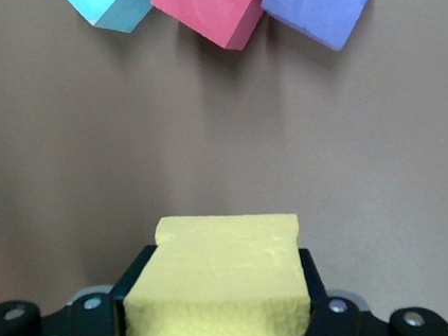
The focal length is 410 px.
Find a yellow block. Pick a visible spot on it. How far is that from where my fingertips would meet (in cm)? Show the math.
Where the fingertips would meet: pixel (226, 281), depth ≈ 16.4 cm
Yellow block: pixel (217, 304), depth ≈ 12.4 cm
Forward = object depth − fingertip depth = 12.4 − 16.4 = -4.0 cm
Right of the fingertips ≈ 0.0 cm
Down from the fingertips ≈ -0.8 cm
Distance = √(forward² + right² + down²) = √((-4.0)² + 0.0² + (-0.8)²) = 4.1 cm
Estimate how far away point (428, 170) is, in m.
0.315
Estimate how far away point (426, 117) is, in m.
0.310
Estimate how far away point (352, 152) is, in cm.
32.2
